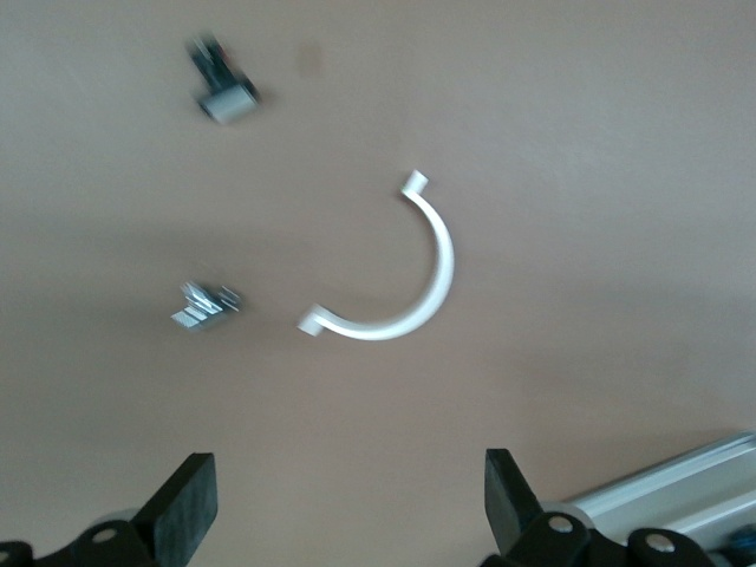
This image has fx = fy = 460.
Q: side-to-side offset of the white C-shaped clip from fingertips
I need it in inches.
A: left: 2.1 inches
Q: How far in the gripper's pointing direction does the white C-shaped clip lie beyond the fingertips? I need it in inches.
A: 12.2 inches
